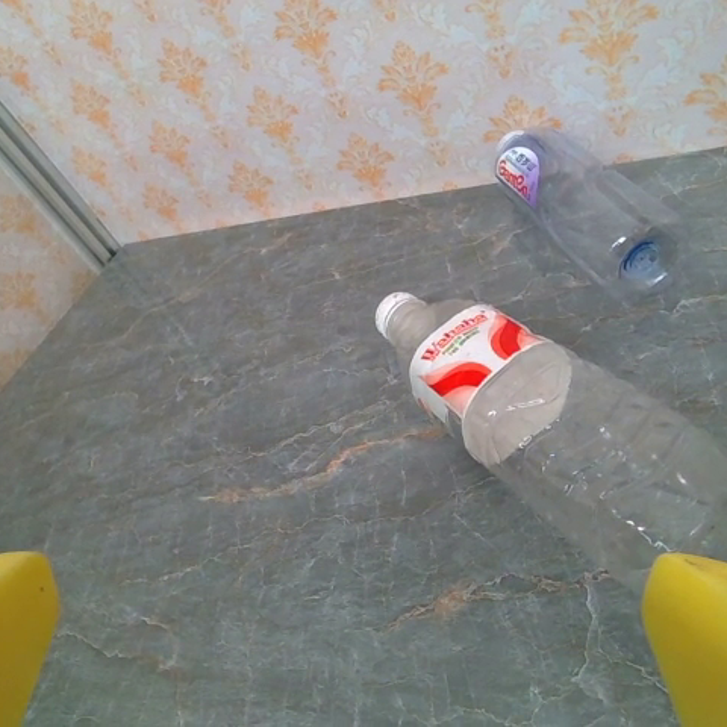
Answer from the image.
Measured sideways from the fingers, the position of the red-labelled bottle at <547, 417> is 8 centimetres to the right.
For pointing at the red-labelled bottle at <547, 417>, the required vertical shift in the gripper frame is down.
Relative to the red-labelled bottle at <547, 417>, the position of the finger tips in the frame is lower.
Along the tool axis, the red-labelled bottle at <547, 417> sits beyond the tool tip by 15 centimetres.
